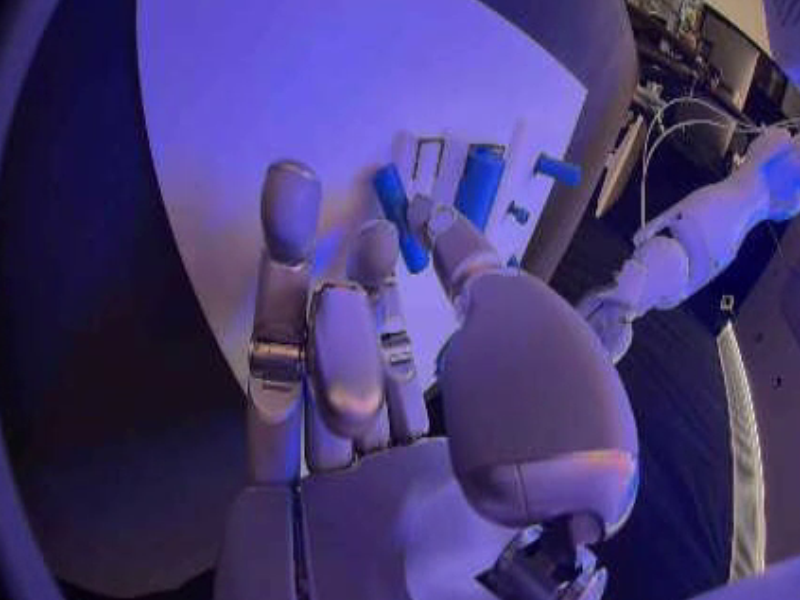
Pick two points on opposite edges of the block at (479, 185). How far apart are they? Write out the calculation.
True span: about 2.4 cm
Endpoints: (461, 180), (498, 190)
Span in pixels = sqrt((498 - 461)^2 + (190 - 180)^2) = 38 px
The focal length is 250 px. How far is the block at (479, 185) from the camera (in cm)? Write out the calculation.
Depth = focal length * true span / span in pixels = 250 * 2.4 / 38 = 15.8 cm
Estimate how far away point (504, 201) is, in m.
0.23
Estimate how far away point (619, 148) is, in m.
1.19
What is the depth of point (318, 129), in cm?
9.4
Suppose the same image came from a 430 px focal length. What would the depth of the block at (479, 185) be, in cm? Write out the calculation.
Depth = focal length * true span / span in pixels = 430 * 2.4 / 38 = 27.2 cm
